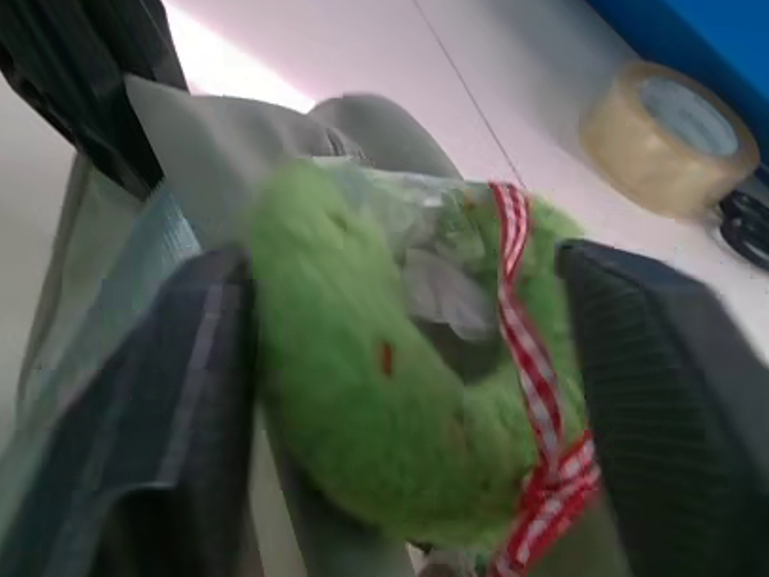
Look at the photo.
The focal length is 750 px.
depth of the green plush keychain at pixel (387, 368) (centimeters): 8.8
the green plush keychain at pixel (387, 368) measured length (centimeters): 5.4
